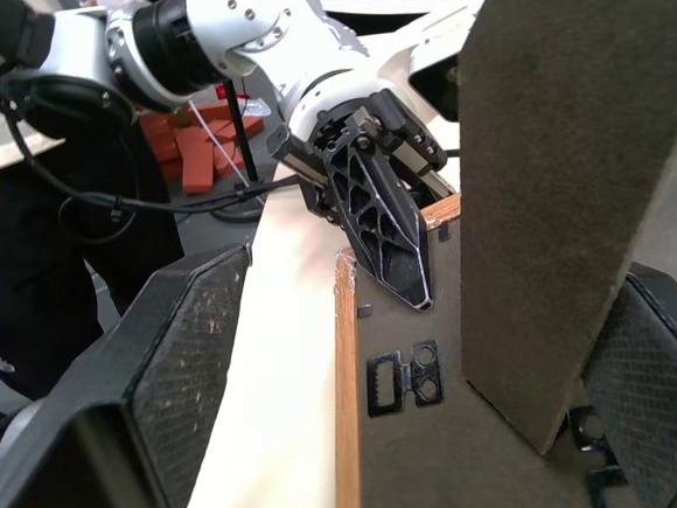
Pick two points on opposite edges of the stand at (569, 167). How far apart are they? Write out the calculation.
Actual size ≈ 3.1 cm
Endpoints: (460, 118), (649, 203)
Size in the image = √((649 − 460)² + (203 − 118)²) = 207 px
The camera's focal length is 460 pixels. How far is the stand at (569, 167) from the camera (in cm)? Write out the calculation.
Distance = focal length × actual size / size in the image = 460 × 3.1 / 207 = 6.9 cm
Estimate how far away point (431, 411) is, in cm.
12.5
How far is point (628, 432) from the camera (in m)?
0.073
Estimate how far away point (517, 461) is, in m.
0.109
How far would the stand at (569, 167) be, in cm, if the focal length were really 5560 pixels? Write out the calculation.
Distance = focal length × actual size / size in the image = 5560 × 3.1 / 207 = 83.3 cm
